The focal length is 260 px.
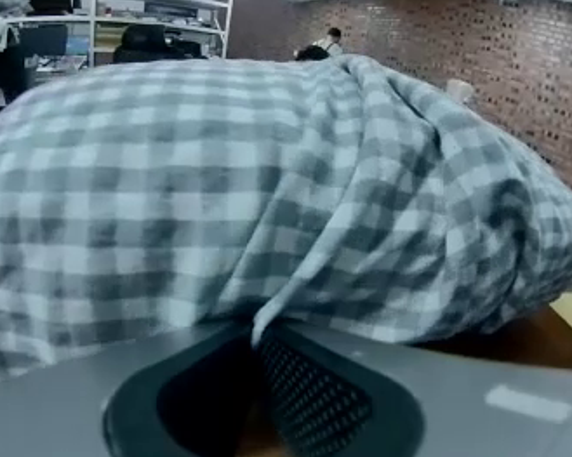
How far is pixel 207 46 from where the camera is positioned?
3079 millimetres

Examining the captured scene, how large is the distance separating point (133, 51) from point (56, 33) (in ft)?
5.80

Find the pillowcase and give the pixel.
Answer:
(212, 209)

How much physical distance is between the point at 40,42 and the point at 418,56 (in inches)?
166.17

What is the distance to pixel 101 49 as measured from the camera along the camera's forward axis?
223.6cm

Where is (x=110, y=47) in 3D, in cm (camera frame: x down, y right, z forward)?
(-213.4, -209.3, 229.4)

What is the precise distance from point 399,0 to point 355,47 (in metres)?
0.88

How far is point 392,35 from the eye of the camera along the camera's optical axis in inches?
108.27

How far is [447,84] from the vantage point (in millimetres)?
2353

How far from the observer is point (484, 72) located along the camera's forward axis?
2.08 meters

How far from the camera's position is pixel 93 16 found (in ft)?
6.37

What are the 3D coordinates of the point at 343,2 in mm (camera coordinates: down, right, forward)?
(-3400, 980, 3159)

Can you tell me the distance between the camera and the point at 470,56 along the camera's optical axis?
7.033ft

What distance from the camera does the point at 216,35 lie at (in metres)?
3.08
